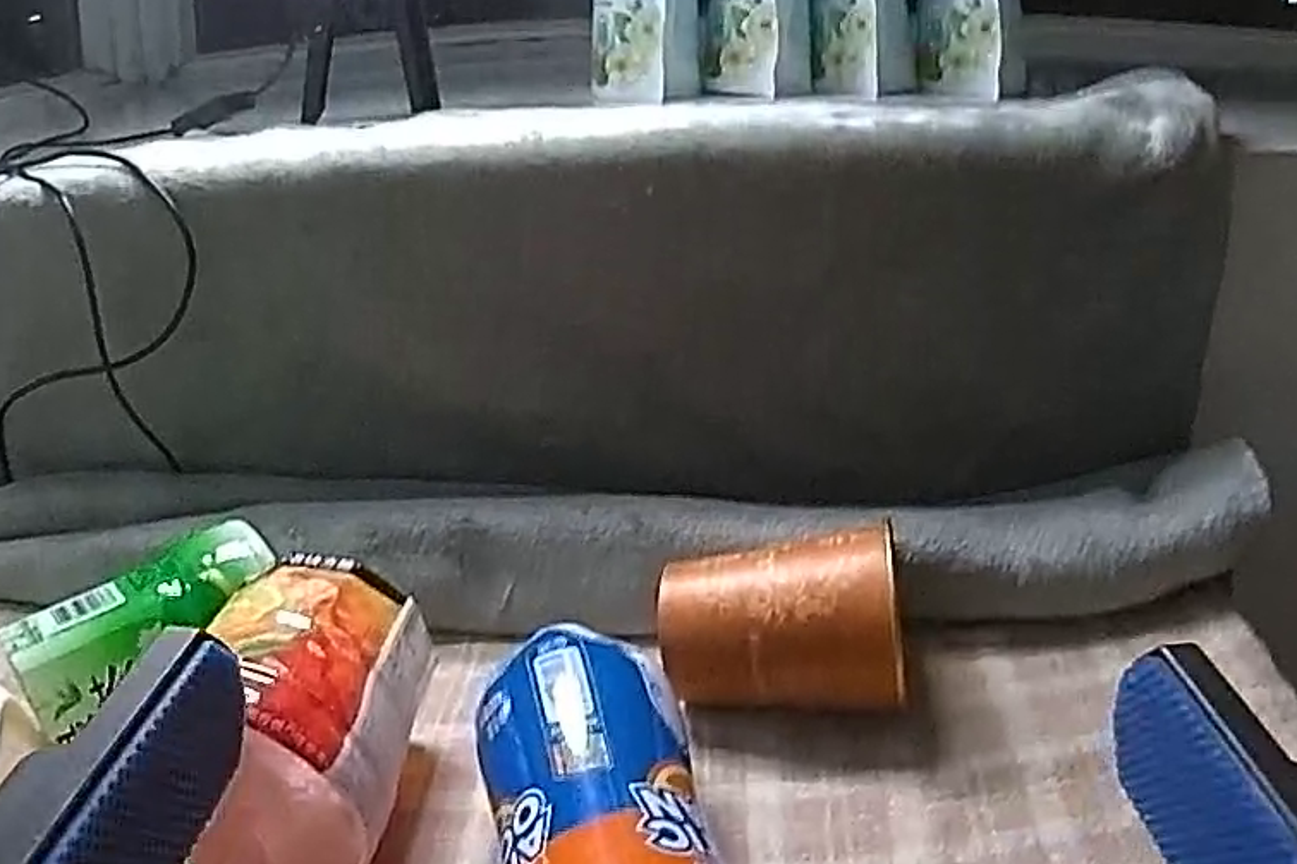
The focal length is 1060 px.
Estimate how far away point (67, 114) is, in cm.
90.3
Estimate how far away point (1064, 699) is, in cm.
36.3
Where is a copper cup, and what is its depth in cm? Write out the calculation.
Location: (773, 627)
Opposite edges: (659, 639), (896, 614)
Span in pixels = sqrt((896 - 659)^2 + (639 - 614)^2) = 238 px
Real span ≈ 8.2 cm
Distance from the camera = focal length * real span / span in pixels = 1060 * 8.2 / 238 = 36.5 cm
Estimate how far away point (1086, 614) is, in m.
0.401
